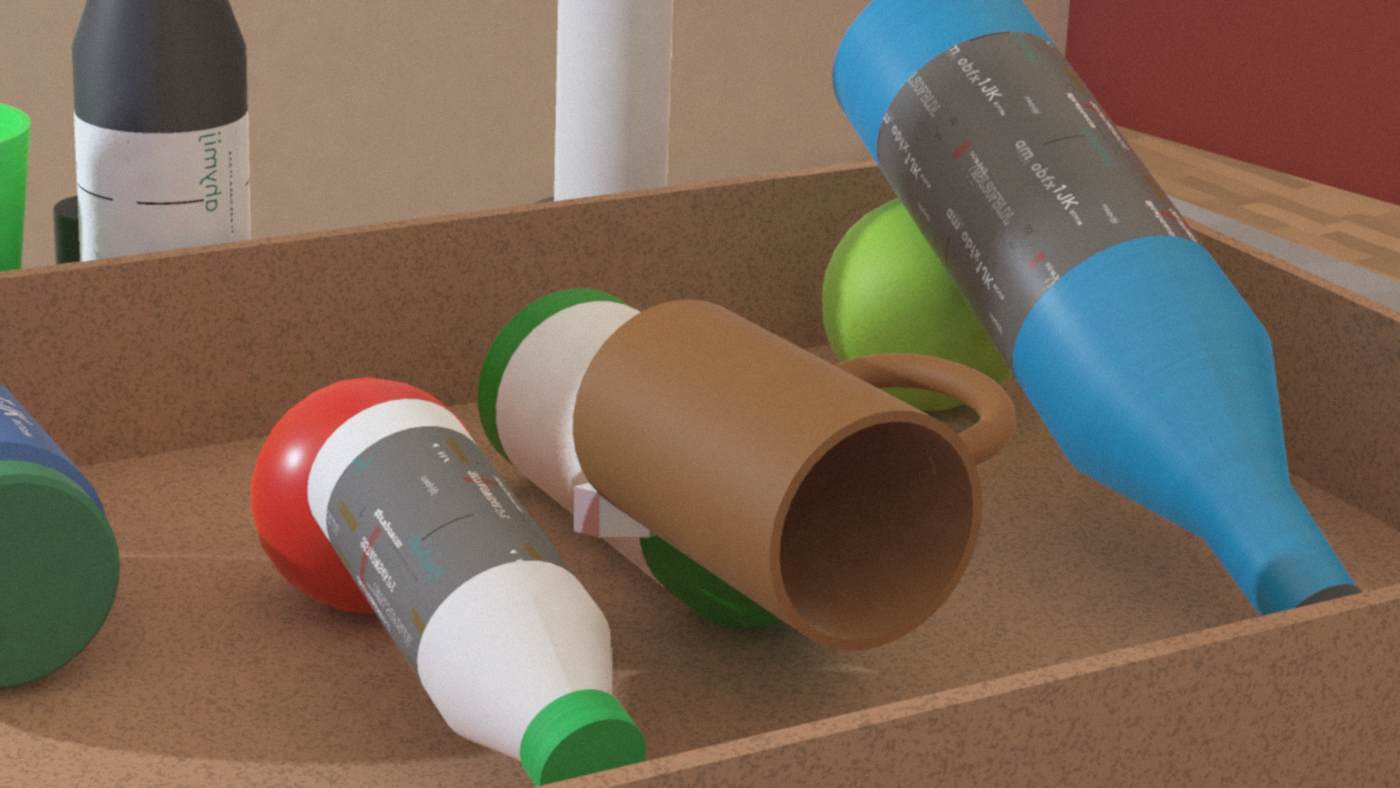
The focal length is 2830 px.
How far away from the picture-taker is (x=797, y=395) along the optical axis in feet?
2.44

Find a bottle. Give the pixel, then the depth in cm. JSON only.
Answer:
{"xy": [472, 591], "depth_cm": 74.8}

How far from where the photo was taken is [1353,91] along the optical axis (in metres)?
4.46

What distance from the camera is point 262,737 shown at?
31.65 inches

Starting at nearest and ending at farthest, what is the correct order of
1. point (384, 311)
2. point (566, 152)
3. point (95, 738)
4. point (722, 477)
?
1. point (722, 477)
2. point (95, 738)
3. point (384, 311)
4. point (566, 152)

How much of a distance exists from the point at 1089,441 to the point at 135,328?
0.33m

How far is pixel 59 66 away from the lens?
11.445 ft

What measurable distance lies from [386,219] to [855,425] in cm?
324.1

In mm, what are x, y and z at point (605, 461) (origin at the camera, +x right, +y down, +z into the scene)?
(-27, 19, 798)

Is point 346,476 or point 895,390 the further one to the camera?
point 895,390

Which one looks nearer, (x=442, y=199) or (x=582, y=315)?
(x=582, y=315)

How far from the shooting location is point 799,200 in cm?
109.4

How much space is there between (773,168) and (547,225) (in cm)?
341.3

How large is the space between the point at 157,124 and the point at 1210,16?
12.570 feet

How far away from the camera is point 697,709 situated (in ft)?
2.72

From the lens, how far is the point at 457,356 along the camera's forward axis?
1042mm

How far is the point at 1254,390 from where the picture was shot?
88.7cm

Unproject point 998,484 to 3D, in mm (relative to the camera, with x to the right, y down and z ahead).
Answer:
(105, 32, 997)
